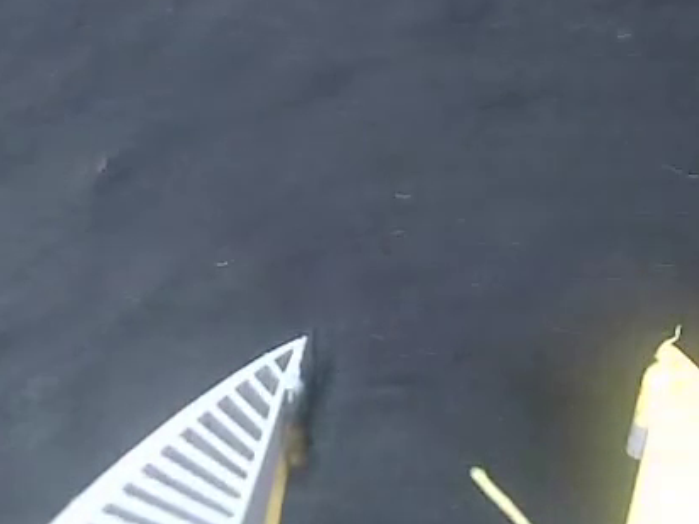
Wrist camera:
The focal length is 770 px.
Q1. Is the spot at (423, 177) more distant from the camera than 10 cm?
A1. Yes

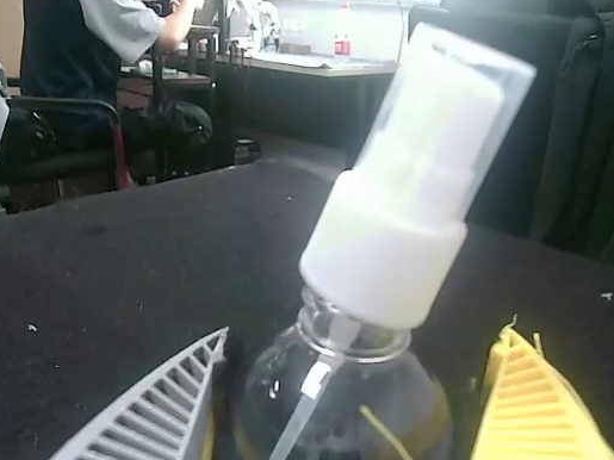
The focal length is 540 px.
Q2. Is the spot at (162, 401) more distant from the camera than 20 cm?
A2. No

